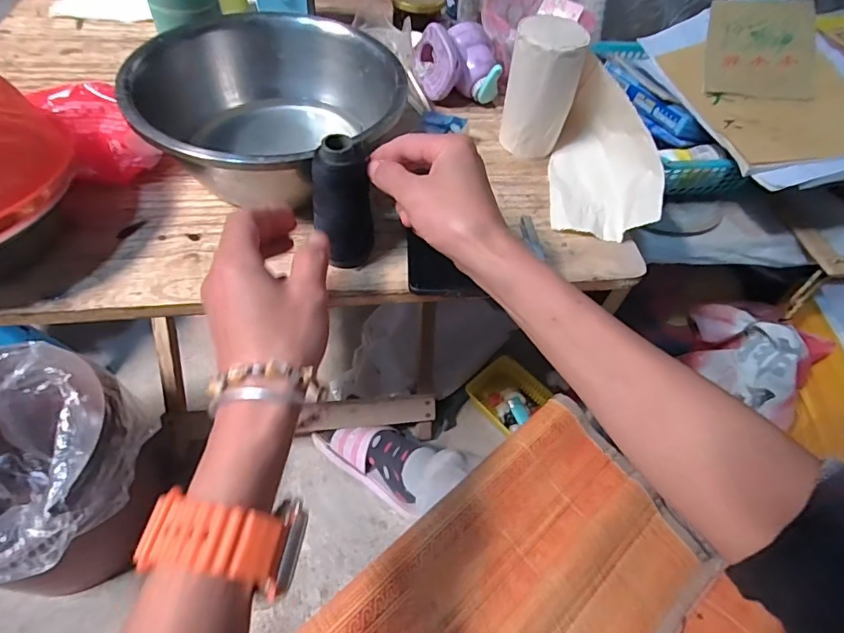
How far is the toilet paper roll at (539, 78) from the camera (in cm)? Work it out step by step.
Edges: (559, 17), (523, 158)
Actual span: about 14.6 cm
Span in the image = sqrt((559 - 523)^2 + (158 - 17)^2) = 146 px
Focal length: about 500 px
Depth = focal length * actual span / span in the image = 500 * 14.6 / 146 = 50.0 cm
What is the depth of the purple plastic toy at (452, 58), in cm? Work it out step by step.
Edges: (413, 67), (503, 67)
Actual span: about 10.1 cm
Span in the image = 503 - 413 = 90 px
Depth = focal length * actual span / span in the image = 500 * 10.1 / 90 = 56.1 cm
